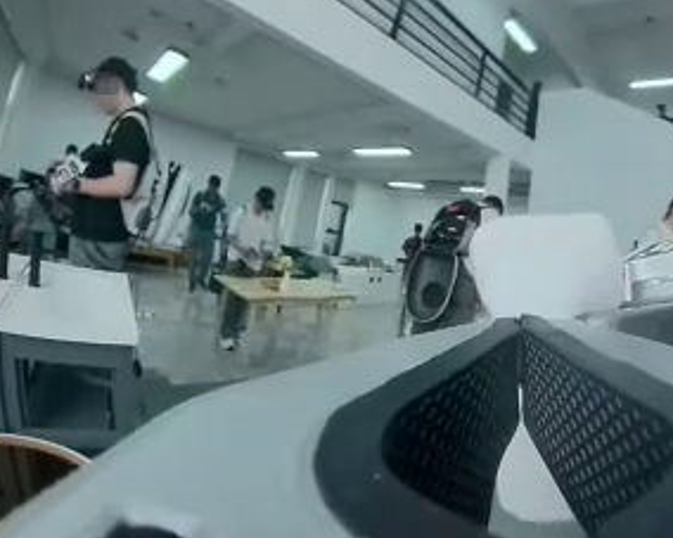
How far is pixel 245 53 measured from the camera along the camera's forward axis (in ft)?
11.305

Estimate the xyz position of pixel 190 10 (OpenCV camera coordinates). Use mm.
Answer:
(-1497, -2073, 2827)

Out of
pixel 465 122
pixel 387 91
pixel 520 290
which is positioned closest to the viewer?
pixel 520 290

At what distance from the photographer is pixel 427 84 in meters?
3.237

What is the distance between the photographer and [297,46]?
249.1 cm

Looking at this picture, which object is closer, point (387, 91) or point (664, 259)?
point (664, 259)

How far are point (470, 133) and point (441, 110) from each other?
2.104ft

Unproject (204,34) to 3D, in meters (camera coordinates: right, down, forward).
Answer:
(-1.467, -2.094, 3.217)

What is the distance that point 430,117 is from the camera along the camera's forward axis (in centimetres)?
349.2

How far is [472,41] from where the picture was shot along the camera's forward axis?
12.173 feet

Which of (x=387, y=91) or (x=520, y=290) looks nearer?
(x=520, y=290)

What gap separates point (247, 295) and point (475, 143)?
3117 mm

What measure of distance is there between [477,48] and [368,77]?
2258 millimetres

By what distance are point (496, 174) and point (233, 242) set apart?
3418 millimetres

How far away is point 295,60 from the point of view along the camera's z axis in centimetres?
333.7

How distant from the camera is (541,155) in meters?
4.637

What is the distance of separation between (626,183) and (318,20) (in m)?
4.262

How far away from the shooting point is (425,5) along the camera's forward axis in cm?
319.6

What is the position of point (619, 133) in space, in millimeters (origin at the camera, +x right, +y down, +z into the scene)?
(3795, -1690, 3599)

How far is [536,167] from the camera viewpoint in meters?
4.701

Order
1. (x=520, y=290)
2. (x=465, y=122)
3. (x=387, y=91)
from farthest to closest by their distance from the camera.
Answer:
(x=465, y=122), (x=387, y=91), (x=520, y=290)

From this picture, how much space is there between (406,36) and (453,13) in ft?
3.399
